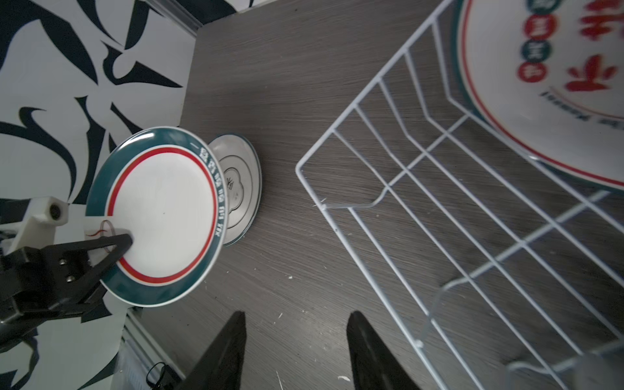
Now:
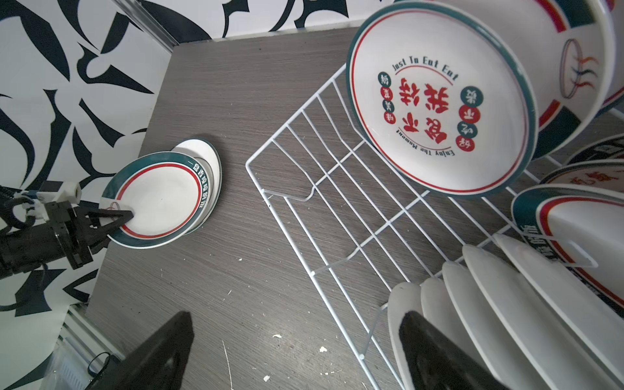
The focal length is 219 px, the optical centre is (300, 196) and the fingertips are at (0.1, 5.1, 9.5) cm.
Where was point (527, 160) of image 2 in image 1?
out of view
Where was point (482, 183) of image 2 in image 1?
out of view
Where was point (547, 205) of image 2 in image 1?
out of view
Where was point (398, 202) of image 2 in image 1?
[538, 210]
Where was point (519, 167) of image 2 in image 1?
out of view
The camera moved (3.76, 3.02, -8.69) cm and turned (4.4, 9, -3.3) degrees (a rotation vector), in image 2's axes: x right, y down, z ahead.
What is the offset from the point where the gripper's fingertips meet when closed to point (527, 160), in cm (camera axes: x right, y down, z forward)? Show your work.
Match in image 1: out of view, so can't triangulate
Depth ≈ 16.6 cm
Right of the camera ≈ 17.4 cm
Down from the camera ≈ -2.6 cm
From the fingertips = (right, down, depth) - fingertips = (17.4, -2.6, 16.6) - (0.1, 5.1, 9.5) = (17.3, -7.7, 7.1) cm
Between the fingers? no
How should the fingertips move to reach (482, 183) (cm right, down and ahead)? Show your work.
Match in image 1: out of view, so can't triangulate
Depth ≈ 21.1 cm
Right of the camera = (x - centre x) · depth / focal length = (482 - 300) · 21.1 / 219 = 17.5 cm
Down from the camera = (y - centre y) · depth / focal length = (183 - 196) · 21.1 / 219 = -1.3 cm
From the fingertips = (right, down, depth) - fingertips = (17.5, -1.3, 21.1) - (0.1, 5.1, 9.5) = (17.4, -6.4, 11.6) cm
Between the fingers? no
